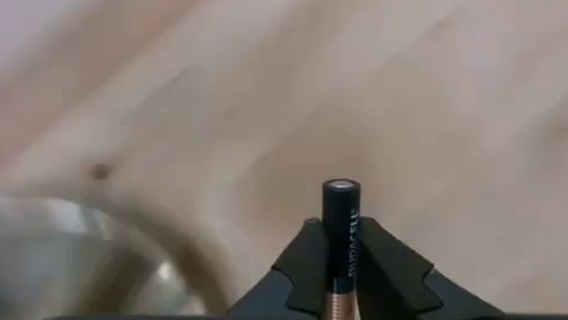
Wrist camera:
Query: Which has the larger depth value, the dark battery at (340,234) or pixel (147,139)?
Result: pixel (147,139)
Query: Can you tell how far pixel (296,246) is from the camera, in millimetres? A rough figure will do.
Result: 85
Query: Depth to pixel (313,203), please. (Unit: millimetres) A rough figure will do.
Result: 122
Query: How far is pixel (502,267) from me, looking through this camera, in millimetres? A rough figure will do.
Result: 126
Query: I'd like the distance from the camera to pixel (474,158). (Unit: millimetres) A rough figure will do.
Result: 119
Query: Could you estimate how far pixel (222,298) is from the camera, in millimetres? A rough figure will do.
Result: 130
